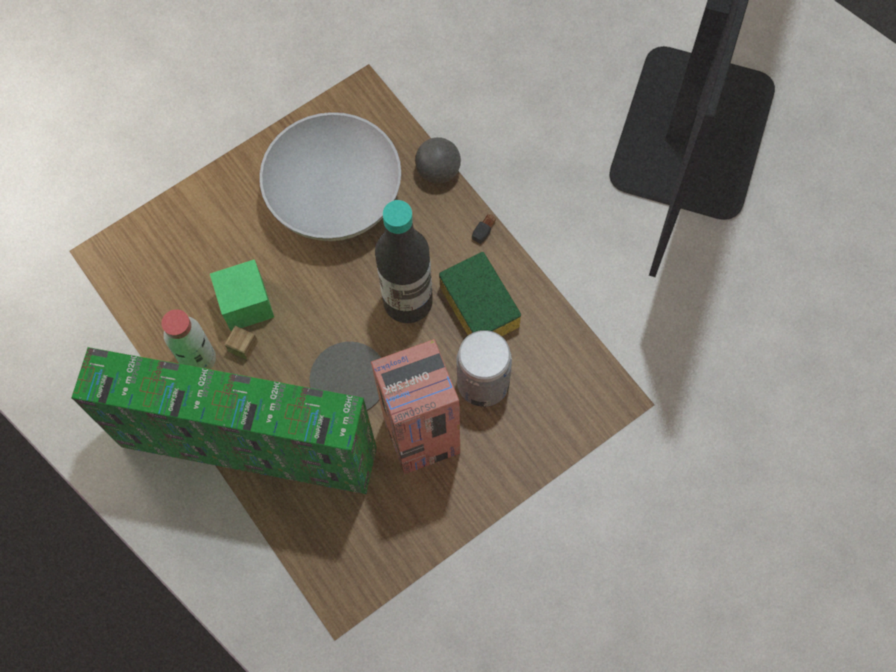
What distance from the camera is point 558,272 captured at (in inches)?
56.51

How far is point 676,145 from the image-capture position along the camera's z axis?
1484 mm

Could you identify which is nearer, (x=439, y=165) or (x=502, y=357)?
(x=502, y=357)

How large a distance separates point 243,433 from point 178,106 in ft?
1.770

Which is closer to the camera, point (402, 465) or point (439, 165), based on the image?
point (402, 465)

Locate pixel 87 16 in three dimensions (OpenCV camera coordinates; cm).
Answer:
(-48.0, -42.6, 157.9)

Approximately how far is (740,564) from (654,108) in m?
0.578

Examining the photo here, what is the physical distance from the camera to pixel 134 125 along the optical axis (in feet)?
4.982

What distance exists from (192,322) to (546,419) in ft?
1.367

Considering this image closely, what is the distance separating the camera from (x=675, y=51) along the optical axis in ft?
5.031

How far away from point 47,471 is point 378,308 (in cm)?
115.6

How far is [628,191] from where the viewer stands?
4.807ft

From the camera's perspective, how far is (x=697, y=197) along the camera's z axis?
4.783ft

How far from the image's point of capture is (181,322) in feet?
4.240

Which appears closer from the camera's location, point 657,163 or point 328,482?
point 328,482

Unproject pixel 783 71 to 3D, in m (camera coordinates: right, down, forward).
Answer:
(0.434, -0.342, 1.532)

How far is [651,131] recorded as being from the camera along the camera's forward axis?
149.2cm
